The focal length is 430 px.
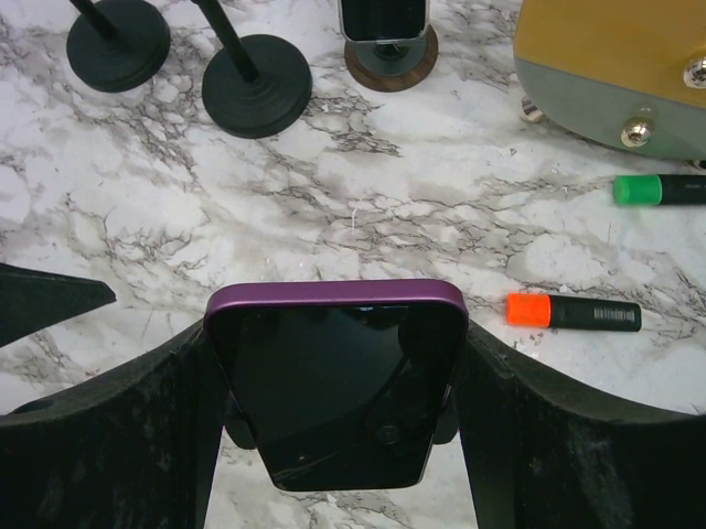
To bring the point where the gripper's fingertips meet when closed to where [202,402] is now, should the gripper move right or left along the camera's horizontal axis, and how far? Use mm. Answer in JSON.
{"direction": "left", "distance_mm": 35}

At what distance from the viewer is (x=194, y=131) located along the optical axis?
44.0 cm

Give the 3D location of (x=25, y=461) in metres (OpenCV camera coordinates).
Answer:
(-0.042, 0.025, 0.054)

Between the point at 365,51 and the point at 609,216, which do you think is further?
the point at 365,51

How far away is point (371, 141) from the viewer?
0.417 meters

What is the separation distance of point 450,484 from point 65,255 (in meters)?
0.418

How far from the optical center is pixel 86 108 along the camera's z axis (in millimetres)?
460

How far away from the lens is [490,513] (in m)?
0.100

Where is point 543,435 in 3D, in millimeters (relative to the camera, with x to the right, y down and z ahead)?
(31, 28, 71)

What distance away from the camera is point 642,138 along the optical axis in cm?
32.7

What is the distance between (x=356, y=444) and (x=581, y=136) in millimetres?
361

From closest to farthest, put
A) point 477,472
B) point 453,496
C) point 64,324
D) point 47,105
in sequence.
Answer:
point 477,472 → point 453,496 → point 64,324 → point 47,105

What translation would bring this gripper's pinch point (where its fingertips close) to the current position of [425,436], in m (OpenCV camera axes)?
(0.033, 0.046, 0.018)

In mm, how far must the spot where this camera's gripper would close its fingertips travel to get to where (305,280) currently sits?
248

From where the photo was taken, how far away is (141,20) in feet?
1.510

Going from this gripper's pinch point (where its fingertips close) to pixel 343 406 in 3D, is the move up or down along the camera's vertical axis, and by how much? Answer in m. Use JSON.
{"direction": "down", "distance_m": 0.029}

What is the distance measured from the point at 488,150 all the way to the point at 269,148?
21.0 centimetres

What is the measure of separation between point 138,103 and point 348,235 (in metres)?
0.273

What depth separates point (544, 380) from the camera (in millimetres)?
86

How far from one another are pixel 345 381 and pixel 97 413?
83mm

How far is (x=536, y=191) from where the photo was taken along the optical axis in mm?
389

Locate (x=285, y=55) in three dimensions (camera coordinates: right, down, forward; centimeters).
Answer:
(-7.1, -21.3, 43.0)

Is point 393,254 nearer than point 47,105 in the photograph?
Yes

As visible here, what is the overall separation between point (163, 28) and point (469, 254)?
1.316ft

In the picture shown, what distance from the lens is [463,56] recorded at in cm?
42.7

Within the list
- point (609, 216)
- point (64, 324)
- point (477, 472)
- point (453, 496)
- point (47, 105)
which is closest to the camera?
point (477, 472)

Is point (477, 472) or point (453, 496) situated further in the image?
point (453, 496)
